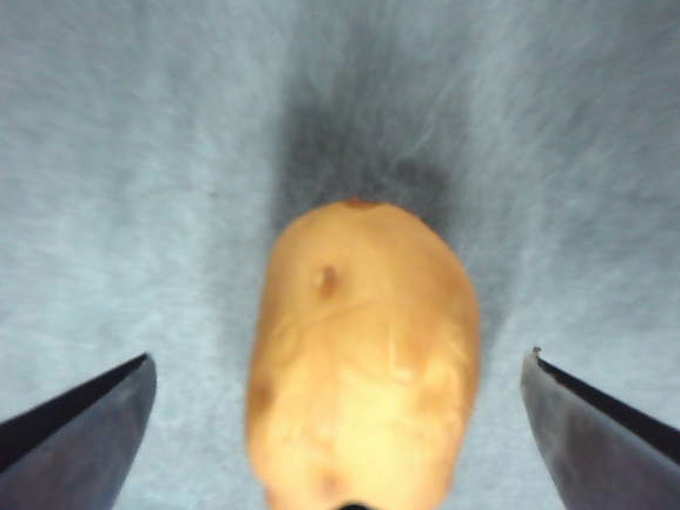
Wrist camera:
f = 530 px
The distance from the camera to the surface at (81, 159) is 18 cm.
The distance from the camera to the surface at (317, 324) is 12 cm.
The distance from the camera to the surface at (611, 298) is 16 cm.
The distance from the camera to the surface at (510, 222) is 16 cm.
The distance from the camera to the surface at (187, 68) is 17 cm.
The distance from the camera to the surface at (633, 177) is 16 cm.
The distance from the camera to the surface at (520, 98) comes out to 16 cm.
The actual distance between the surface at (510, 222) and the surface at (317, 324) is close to 8 cm.
